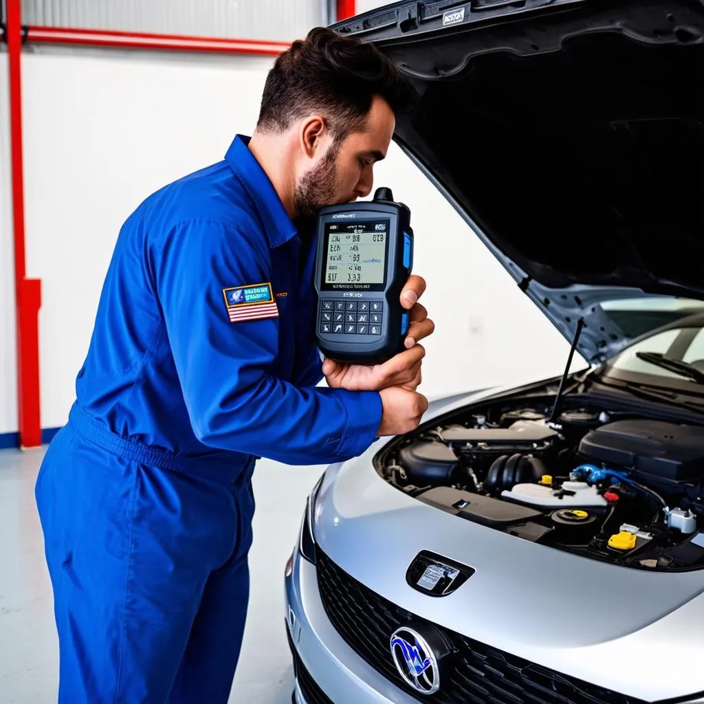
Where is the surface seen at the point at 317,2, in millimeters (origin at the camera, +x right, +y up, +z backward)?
(-225, 2313, -4977)

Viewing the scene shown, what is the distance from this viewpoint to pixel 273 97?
122 cm

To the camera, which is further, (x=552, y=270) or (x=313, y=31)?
(x=552, y=270)

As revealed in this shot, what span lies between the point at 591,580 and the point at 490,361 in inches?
175

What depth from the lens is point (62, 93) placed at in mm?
4195

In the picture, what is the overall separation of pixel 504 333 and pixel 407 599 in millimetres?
4484

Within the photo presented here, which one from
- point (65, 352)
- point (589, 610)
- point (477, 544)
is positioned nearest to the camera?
point (589, 610)

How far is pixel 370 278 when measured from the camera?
1.21m

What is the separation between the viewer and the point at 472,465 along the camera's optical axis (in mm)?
1896

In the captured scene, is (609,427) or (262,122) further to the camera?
(609,427)

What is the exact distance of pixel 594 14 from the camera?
3.94 ft

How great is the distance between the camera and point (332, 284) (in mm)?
1256

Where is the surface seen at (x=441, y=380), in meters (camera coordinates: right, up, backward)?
(0.65, -0.21, -5.45)

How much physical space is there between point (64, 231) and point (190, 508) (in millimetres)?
3455

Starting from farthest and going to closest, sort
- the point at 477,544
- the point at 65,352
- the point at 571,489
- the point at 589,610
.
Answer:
the point at 65,352
the point at 571,489
the point at 477,544
the point at 589,610

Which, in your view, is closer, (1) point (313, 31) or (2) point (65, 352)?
(1) point (313, 31)

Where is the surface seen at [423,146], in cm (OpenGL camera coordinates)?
(18, 50, -184)

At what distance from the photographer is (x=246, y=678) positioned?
2.11 meters

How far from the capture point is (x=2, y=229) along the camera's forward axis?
13.7 ft

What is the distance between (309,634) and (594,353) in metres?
1.43

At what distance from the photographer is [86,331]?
445cm

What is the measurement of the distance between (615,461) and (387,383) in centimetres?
83

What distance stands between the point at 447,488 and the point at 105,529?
75 centimetres
